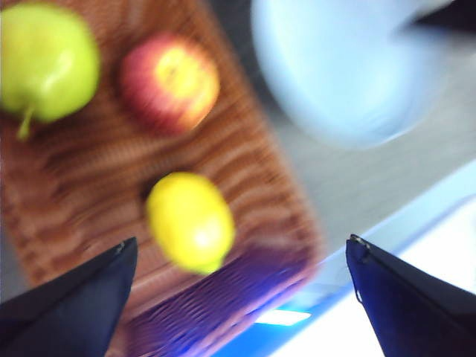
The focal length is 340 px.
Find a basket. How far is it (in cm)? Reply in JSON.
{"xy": [245, 187], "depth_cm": 30.7}
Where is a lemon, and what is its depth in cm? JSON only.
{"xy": [190, 222], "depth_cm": 23.1}
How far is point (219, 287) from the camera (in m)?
0.280
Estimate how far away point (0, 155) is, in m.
0.209
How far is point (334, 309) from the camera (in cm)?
34.5
